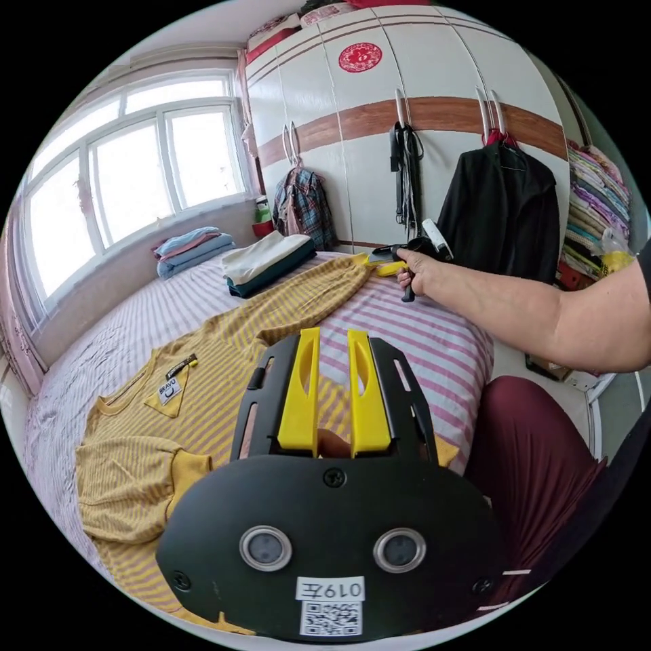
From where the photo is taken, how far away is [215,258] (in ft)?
4.020

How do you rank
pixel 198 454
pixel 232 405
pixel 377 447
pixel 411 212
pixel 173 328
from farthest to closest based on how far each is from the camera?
pixel 411 212 > pixel 173 328 > pixel 232 405 > pixel 198 454 > pixel 377 447

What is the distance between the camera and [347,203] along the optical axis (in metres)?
1.283

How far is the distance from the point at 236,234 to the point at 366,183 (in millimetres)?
1523

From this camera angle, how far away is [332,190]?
1281 millimetres

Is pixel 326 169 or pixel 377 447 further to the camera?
pixel 326 169

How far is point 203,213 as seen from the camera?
1473 mm

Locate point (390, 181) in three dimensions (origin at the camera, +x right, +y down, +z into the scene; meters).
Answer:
(0.414, -0.973, 1.002)

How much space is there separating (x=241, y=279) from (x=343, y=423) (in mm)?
568

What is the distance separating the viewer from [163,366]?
401 mm

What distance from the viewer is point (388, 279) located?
567 millimetres

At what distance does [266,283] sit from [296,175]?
120.6cm

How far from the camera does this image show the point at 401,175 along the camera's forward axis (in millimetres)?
916

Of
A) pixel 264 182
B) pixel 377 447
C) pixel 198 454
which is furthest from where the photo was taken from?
pixel 264 182

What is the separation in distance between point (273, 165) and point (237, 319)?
1.814 m

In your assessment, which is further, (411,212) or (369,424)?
(411,212)

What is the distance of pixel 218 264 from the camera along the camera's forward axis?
3.359 feet

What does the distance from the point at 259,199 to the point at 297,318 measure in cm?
213.0

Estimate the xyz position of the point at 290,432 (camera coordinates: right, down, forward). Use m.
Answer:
(-0.014, 0.039, 0.065)

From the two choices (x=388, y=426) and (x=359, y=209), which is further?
(x=359, y=209)

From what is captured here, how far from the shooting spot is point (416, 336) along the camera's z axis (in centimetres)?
36.2

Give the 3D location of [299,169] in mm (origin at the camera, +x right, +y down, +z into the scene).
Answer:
(-232, -1307, 1233)

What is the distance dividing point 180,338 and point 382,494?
64.0 cm
